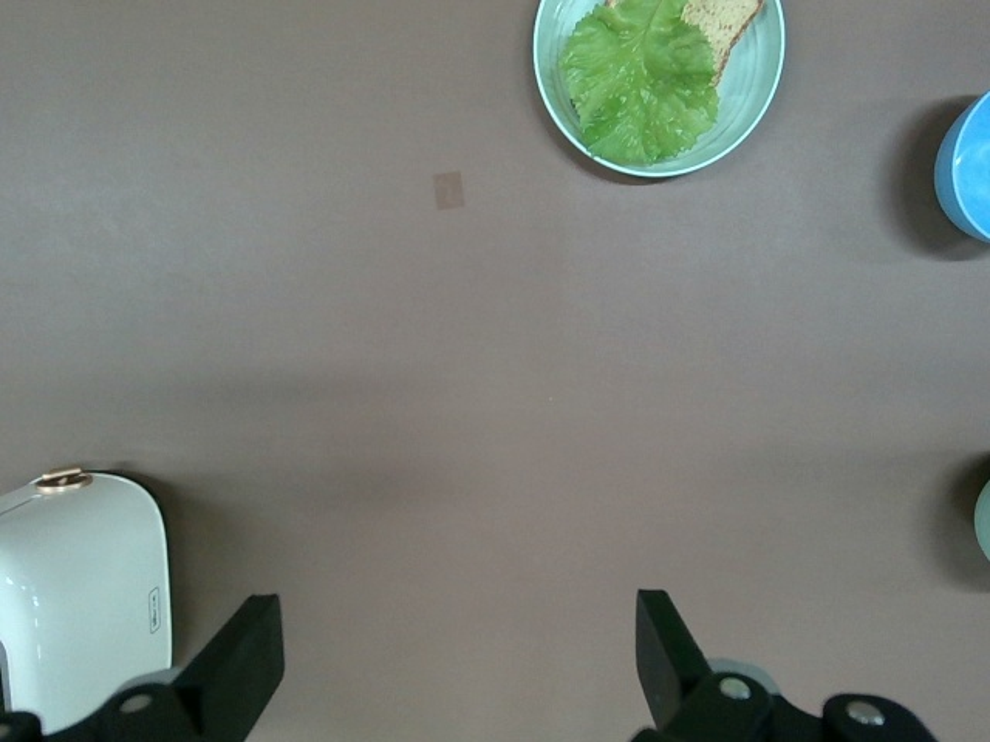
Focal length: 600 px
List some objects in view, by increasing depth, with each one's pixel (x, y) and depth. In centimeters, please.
- white toaster: [85, 592]; 45.4 cm
- green lettuce leaf: [638, 76]; 46.2 cm
- light green plate: [747, 85]; 48.3 cm

